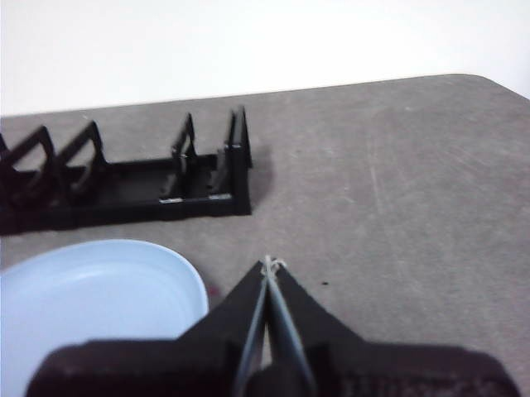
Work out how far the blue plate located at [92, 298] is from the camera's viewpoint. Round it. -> 30 centimetres
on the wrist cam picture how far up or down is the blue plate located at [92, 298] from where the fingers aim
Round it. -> down: 11 centimetres
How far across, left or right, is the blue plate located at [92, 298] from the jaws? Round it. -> left: 14 centimetres
